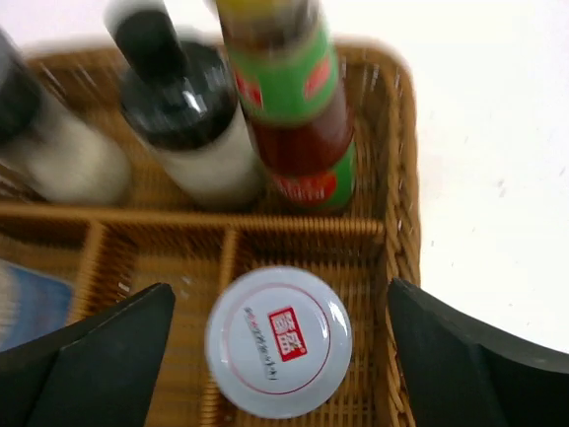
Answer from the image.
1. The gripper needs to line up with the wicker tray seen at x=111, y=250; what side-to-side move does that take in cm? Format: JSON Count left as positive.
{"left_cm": 10.9}
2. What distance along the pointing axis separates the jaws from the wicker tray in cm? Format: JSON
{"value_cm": 7.2}
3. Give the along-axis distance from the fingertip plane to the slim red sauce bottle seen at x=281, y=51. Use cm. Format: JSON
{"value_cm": 4.6}
